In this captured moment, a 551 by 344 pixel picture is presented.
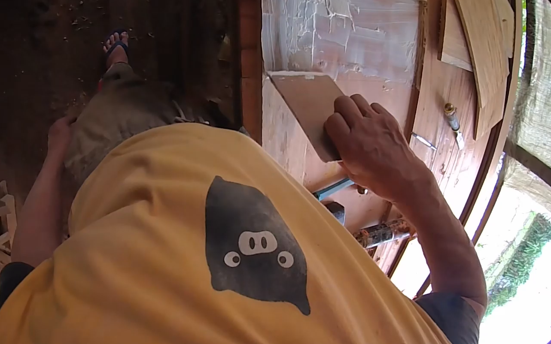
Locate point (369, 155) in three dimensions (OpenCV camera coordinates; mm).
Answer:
(108, -20, 289)

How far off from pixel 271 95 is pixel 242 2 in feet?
0.545

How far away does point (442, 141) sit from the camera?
67.0 cm

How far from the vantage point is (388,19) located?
17.25 inches

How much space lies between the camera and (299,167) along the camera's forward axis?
0.514m

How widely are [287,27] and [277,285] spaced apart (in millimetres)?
373

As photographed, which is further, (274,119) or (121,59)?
(121,59)

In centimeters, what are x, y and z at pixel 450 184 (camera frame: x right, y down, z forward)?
(63.8, 3.5, 80.9)

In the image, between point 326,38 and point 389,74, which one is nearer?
point 326,38

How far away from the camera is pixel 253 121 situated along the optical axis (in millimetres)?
439

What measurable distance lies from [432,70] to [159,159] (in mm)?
621

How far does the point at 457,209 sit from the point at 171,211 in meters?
1.164

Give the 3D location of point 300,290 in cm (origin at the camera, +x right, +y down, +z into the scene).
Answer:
(1.8, 7.8, 16.2)

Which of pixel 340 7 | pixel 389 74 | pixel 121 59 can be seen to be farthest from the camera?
pixel 121 59

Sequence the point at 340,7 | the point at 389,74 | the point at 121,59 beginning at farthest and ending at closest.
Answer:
the point at 121,59, the point at 389,74, the point at 340,7

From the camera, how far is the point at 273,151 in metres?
0.471

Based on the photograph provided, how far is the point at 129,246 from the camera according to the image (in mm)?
151

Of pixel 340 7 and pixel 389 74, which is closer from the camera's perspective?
pixel 340 7

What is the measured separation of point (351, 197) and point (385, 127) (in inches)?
13.73

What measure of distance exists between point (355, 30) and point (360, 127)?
256mm

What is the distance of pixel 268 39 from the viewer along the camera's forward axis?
0.375 m

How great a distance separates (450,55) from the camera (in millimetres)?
504

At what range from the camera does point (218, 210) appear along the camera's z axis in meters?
0.189
